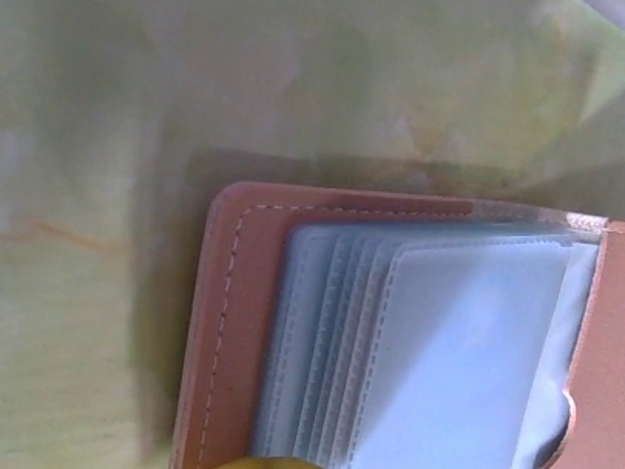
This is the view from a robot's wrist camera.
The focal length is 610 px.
The spot at (x=93, y=236) appears at a camera distance of 7.2 centimetres.
Measured in 3D, the distance from the spot at (x=150, y=108) to the spot at (x=215, y=378) is 3.9 centimetres.
The z-distance from the camera to the spot at (x=215, y=378) is 8.6 centimetres.
From the viewpoint of this photo, the spot at (x=386, y=19) is 9.6 centimetres away.
When the spot at (x=94, y=6) and the spot at (x=443, y=465) are compared by distance to the camera, the closer is the spot at (x=94, y=6).
